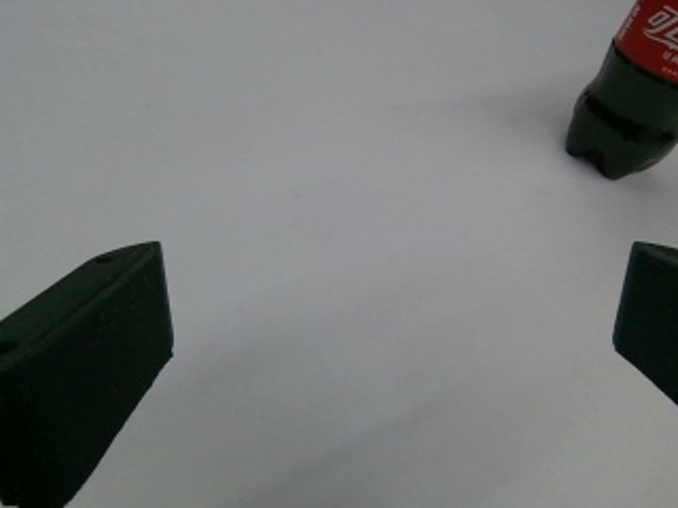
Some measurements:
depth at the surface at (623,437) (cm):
17.5
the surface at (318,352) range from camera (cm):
18.1
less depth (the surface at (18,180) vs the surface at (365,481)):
surface at (365,481)
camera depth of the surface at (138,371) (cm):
8.2
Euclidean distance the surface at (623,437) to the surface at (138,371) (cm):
18.2
